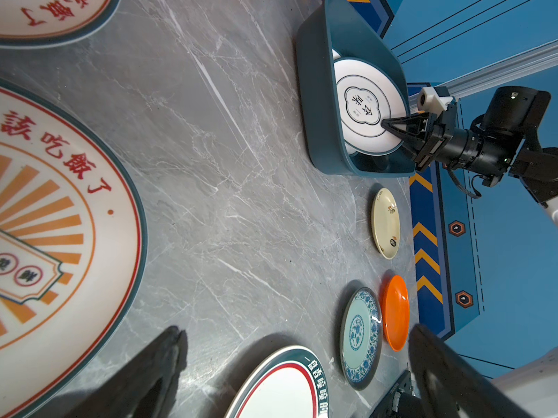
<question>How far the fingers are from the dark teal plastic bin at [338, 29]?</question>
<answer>Approx. 17.6 inches</answer>
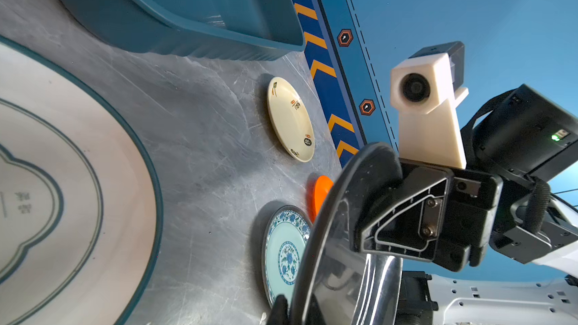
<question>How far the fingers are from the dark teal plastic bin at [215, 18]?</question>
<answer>Approx. 14.0 inches</answer>
